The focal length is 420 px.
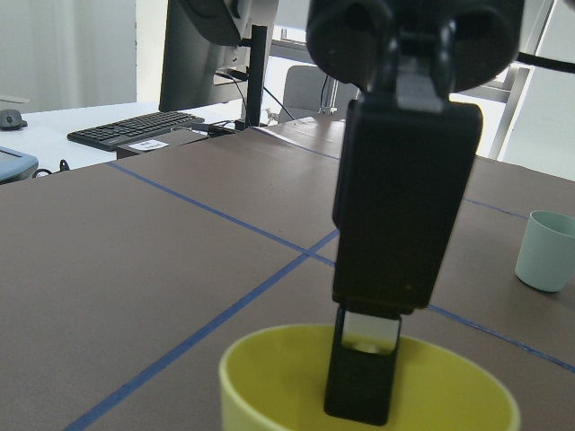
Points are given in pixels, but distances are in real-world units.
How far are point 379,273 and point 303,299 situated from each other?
30.7 cm

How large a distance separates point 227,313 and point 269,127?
29.30 inches

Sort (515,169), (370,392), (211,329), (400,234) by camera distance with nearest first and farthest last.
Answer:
(400,234) → (370,392) → (211,329) → (515,169)

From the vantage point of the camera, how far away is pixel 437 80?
13.4cm

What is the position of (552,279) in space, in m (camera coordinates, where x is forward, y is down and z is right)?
(0.515, 0.077, 0.329)

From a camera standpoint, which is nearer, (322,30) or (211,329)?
(322,30)

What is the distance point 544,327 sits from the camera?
0.456 meters

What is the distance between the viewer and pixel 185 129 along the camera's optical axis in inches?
44.36

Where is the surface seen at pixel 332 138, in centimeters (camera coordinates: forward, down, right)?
(106.2, -20.0, 11.5)

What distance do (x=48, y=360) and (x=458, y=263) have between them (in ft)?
1.586

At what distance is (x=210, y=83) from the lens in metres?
1.003

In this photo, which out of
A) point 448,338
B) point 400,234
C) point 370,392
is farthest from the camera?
point 448,338

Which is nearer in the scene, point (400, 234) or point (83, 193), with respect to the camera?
point (400, 234)

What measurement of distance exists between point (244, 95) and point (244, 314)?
87.4 cm

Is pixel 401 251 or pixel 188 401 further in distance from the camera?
pixel 188 401

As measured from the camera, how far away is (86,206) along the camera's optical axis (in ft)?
1.817

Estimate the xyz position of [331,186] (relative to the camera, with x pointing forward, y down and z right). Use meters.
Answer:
(0.756, -0.056, 0.079)

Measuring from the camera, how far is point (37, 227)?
0.489 meters

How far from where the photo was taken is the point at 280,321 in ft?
1.325

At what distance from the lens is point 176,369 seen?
0.332 meters

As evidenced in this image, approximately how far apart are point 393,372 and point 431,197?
0.066 meters

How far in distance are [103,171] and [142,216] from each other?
0.170m

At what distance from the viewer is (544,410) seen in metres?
0.348
